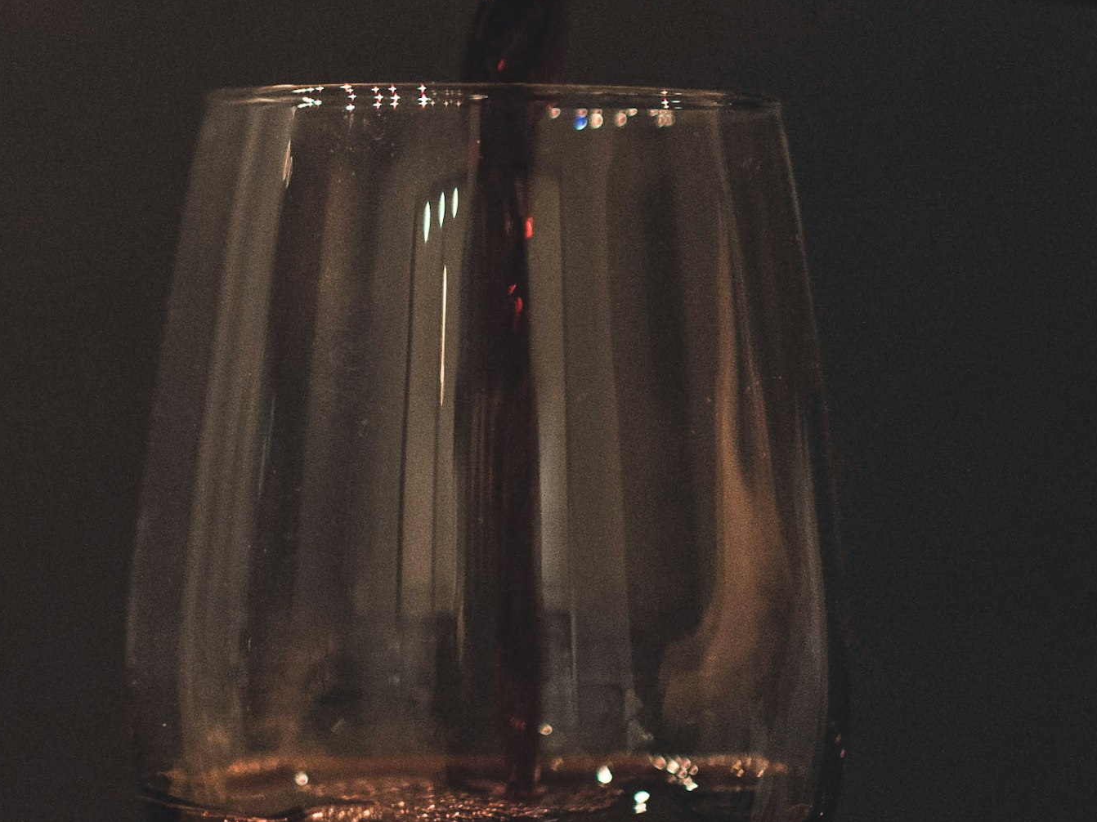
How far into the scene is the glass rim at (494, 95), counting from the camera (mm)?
542 mm

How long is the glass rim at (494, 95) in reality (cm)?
5.5 cm

